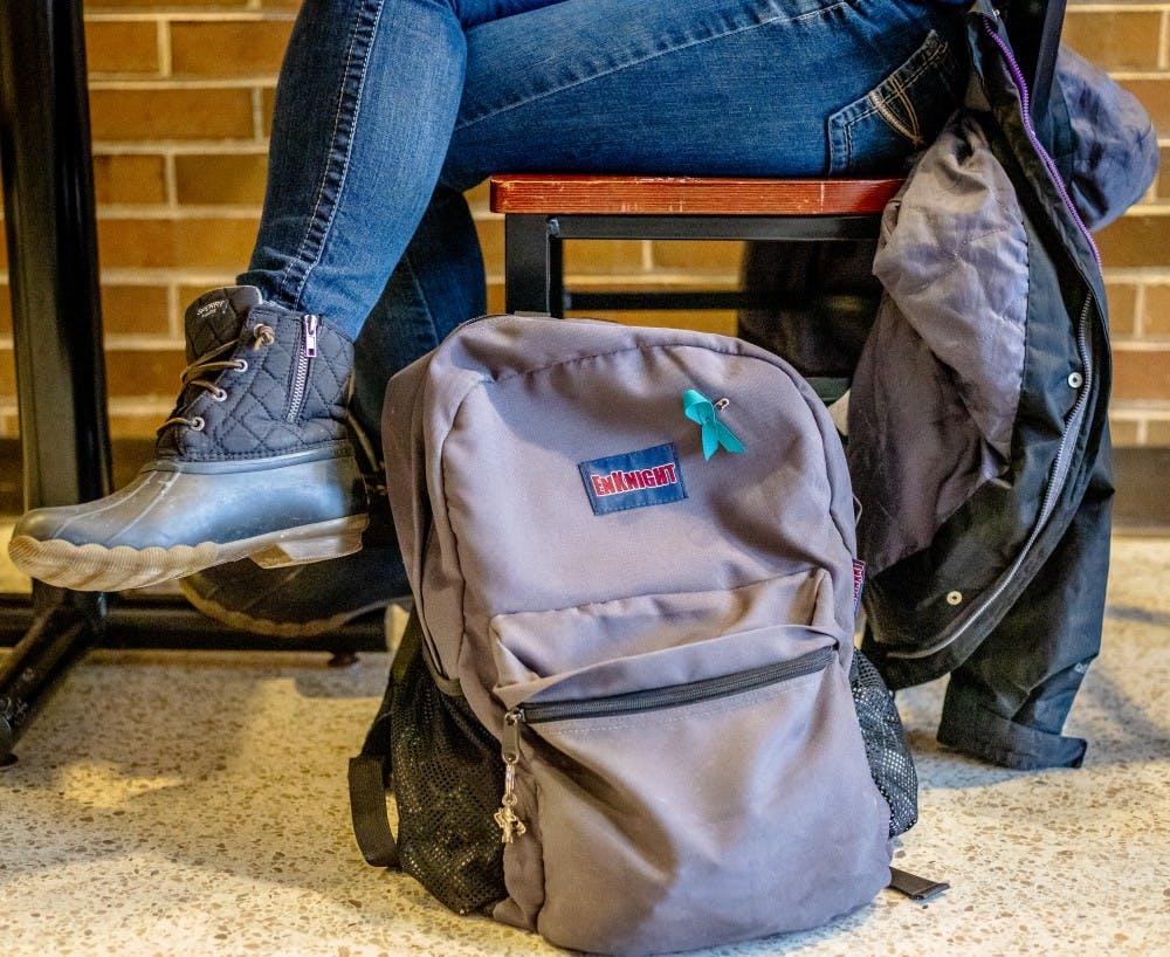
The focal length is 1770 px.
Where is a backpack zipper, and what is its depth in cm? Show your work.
Location: (635, 707)
Endpoints: (504, 761), (832, 646)
Size in the image = √((832 − 504)² + (761 − 646)²) = 348 px
Physical size ≈ 24.0 cm
Distance from the camera = focal length × physical size ÷ size in the image = 1770 × 24.0 ÷ 348 = 122.1 cm
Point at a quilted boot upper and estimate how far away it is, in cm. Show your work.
Location: (256, 381)
Endpoints: (160, 431), (348, 339)
Size in the image = √((348 − 160)² + (431 − 339)²) = 209 px
Physical size ≈ 15.6 cm
Distance from the camera = focal length × physical size ÷ size in the image = 1770 × 15.6 ÷ 209 = 132.1 cm
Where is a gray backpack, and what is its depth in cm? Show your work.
Location: (626, 644)
Endpoints: (556, 321), (696, 943)
Size in the image = √((696 − 556)² + (943 − 321)²) = 638 px
Physical size ≈ 45.4 cm
Distance from the camera = focal length × physical size ÷ size in the image = 1770 × 45.4 ÷ 638 = 126.0 cm
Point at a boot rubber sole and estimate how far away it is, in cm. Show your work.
Location: (180, 557)
Endpoints: (19, 567), (359, 539)
Size in the image = √((359 − 19)² + (567 − 539)²) = 341 px
Physical size ≈ 24.8 cm
Distance from the camera = focal length × physical size ÷ size in the image = 1770 × 24.8 ÷ 341 = 128.7 cm
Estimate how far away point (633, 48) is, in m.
1.378
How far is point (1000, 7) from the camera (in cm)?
138.3
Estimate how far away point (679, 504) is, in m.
1.296
